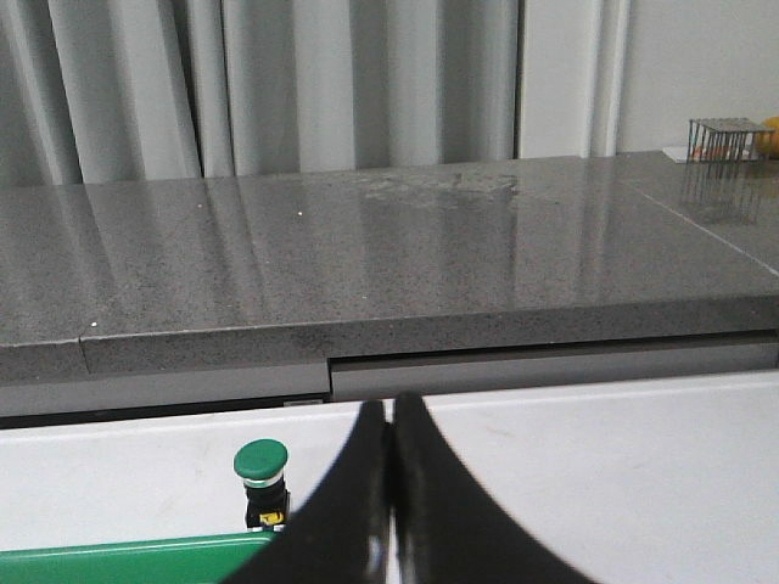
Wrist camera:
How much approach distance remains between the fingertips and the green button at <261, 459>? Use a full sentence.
The forward distance from the fingertips along the approach axis to the green button at <261, 459> is 25.7 centimetres.
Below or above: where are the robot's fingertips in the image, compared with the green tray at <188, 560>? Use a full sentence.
In the image, the robot's fingertips are above the green tray at <188, 560>.
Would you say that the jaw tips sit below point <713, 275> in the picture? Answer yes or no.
Yes.
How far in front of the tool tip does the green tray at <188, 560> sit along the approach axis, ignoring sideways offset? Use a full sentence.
In the pointing direction, the distance still to close between the jaws and the green tray at <188, 560> is 22.8 centimetres.
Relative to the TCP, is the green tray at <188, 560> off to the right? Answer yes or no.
no
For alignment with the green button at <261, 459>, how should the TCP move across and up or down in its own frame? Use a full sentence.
The in-plane displacement from the gripper axis to the green button at <261, 459> amounts to 9.3 centimetres left and 20.0 centimetres down.
